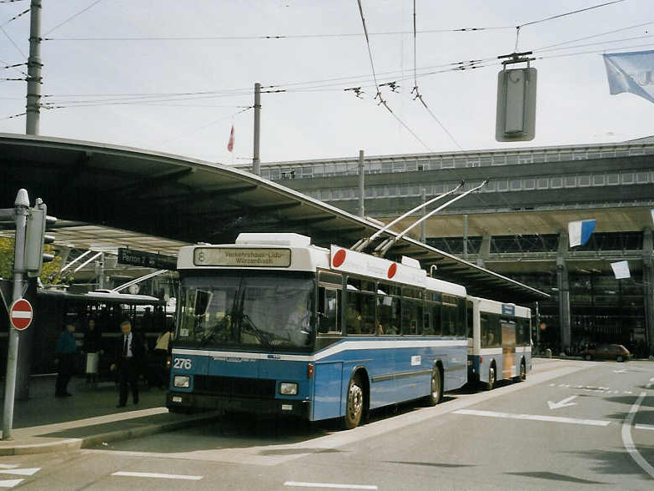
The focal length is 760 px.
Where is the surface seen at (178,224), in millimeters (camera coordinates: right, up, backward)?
(-3533, 505, -18129)

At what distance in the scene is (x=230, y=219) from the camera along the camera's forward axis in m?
18.2

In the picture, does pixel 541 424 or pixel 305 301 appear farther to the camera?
pixel 541 424

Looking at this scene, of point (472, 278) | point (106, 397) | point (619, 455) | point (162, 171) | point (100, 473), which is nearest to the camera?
point (100, 473)

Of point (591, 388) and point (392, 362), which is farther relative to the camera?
point (591, 388)

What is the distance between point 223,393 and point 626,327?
205 feet

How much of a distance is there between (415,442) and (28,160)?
7.70 meters

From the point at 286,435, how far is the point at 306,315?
2.08 m

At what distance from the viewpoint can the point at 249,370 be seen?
36.7ft

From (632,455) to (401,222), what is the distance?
49.0 m

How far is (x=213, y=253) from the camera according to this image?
11776 mm

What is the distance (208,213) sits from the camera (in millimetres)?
17439

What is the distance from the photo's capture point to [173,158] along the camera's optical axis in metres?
12.6

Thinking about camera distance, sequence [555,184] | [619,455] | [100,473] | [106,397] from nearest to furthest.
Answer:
[100,473], [619,455], [106,397], [555,184]

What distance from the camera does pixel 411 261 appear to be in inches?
634

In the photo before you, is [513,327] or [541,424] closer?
[541,424]

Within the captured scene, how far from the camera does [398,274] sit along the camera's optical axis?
48.4 ft

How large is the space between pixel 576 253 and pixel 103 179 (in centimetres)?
5471

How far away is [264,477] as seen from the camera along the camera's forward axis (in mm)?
8267

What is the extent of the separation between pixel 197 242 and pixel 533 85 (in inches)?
410

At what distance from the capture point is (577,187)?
7721 centimetres

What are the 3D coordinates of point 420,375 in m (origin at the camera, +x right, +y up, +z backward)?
(1.96, -2.73, -15.95)

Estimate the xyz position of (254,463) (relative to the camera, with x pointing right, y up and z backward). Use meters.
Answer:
(-0.88, -2.63, -9.24)
